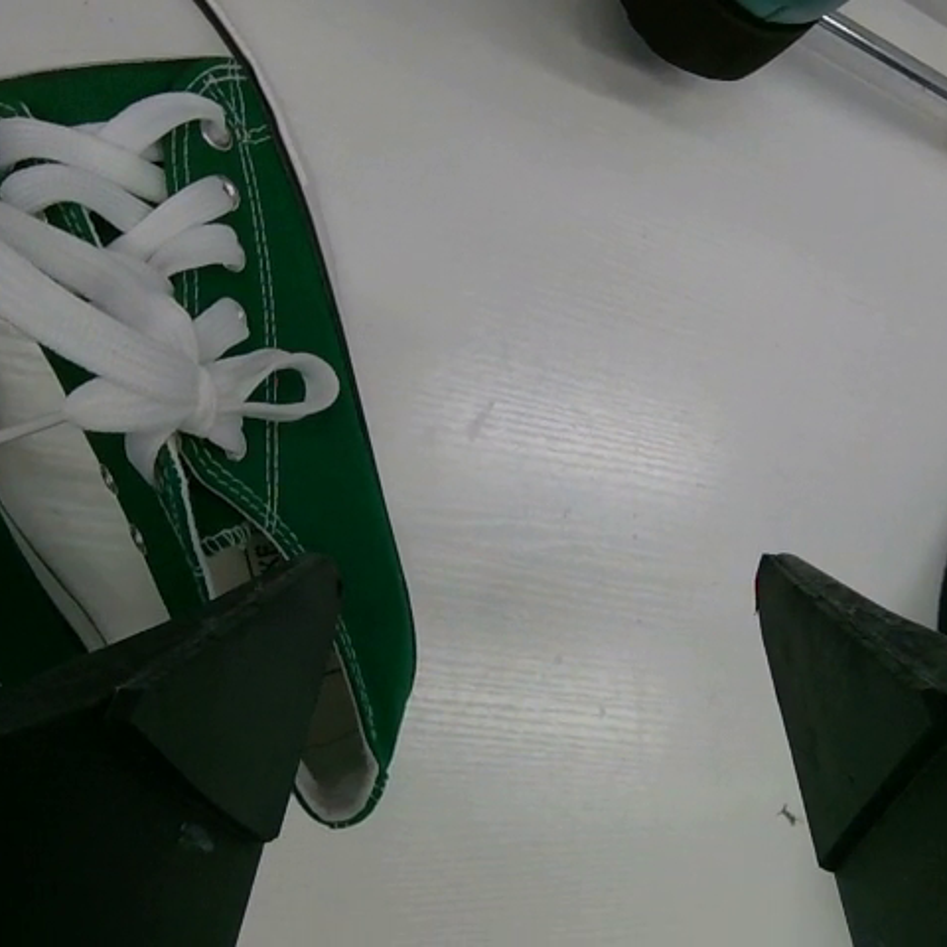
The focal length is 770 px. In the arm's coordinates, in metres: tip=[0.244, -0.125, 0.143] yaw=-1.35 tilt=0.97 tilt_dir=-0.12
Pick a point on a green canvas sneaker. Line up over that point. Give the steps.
Green canvas sneaker: at (146, 375)
Going straight down, the gripper lands at: (393, 533)
Gap right in the image ≈ -0.070 m
Gap up in the image ≈ 0.038 m
Image right, in the arm's axes = (cos(yaw), sin(yaw)) = (cos(-1.35), sin(-1.35)) = (0.219, -0.976)
Image up, in the arm's axes = (-sin(yaw), cos(yaw)) = (0.976, 0.219)
Move = gap right * image right + gap up * image up = -0.070 * (0.219, -0.976) + 0.038 * (0.976, 0.219) = (0.022, 0.077) m
Target = tip + move = (0.244, -0.125) + (0.022, 0.077) = (0.266, -0.048) m
Length of the move = sqrt(0.022^2 + 0.077^2) = 0.080 m
Lined up before the move (within 0.02 m)? 0.080 >= 0.02, so no
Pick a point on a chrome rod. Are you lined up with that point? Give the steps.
Chrome rod: at (867, 40)
Going straight down, the gripper lands at: (393, 533)
Gap right in the image ≈ 0.194 m
Gap up in the image ≈ 0.204 m
Image right, in the arm's axes = (cos(yaw), sin(yaw)) = (cos(-1.35), sin(-1.35)) = (0.219, -0.976)
Image up, in the arm's axes = (-sin(yaw), cos(yaw)) = (0.976, 0.219)
Move = gap right * image right + gap up * image up = 0.194 * (0.219, -0.976) + 0.204 * (0.976, 0.219) = (0.242, -0.145) m
Target = tip + move = (0.244, -0.125) + (0.242, -0.145) = (0.486, -0.270) m
Length of the move = sqrt(0.242^2 + (-0.145)^2) = 0.282 m
Lined up (within 0.02 m)? 0.282 >= 0.02, so no
